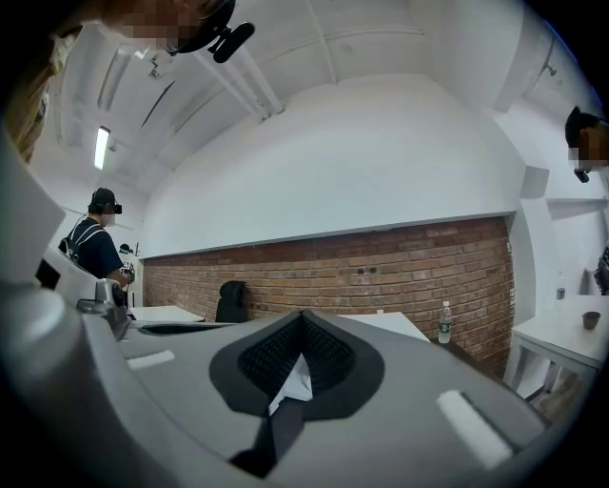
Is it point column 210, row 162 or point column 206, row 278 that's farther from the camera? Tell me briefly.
Probably point column 210, row 162.
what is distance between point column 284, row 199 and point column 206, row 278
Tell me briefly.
Straight line: 1.145 metres.
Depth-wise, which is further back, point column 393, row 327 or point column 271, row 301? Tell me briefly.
I'd go with point column 271, row 301.
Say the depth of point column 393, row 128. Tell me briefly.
It's 0.761 metres away.
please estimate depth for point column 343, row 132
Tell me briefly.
The camera is 0.894 metres from point column 343, row 132.
